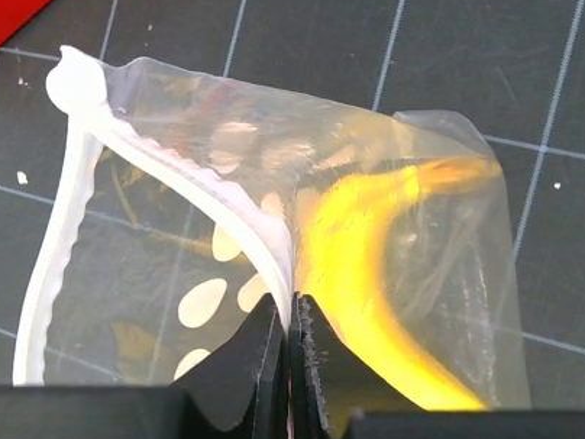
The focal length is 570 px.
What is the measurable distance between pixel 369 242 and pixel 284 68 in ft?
0.457

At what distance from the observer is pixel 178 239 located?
16.02 inches

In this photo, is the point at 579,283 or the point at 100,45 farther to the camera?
the point at 100,45

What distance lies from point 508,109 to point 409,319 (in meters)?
0.139

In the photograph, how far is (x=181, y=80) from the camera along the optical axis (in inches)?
15.92

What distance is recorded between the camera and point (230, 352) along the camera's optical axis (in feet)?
0.322

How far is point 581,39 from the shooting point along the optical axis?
331 millimetres

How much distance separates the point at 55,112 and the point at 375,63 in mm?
247

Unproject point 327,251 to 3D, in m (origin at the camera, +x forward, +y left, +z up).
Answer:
(0.309, -0.019, -0.018)

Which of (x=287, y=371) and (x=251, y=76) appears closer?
(x=287, y=371)

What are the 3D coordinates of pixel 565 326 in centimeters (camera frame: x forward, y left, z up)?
(32.2, -15.7, -6.2)

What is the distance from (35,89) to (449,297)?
1.145ft

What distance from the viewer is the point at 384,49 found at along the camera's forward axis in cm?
36.6

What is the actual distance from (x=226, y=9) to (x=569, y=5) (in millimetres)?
221

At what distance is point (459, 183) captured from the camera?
33.6 centimetres

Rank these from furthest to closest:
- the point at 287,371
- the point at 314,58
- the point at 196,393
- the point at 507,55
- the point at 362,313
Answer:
the point at 314,58 > the point at 507,55 > the point at 362,313 > the point at 287,371 > the point at 196,393

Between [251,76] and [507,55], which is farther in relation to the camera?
[251,76]

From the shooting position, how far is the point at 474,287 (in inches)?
13.09

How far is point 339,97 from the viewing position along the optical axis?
373 millimetres

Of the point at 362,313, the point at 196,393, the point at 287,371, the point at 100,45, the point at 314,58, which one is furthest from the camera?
the point at 100,45

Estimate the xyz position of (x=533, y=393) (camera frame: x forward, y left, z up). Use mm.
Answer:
(324, -140, -101)

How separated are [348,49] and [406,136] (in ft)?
0.236

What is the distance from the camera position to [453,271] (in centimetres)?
33.4
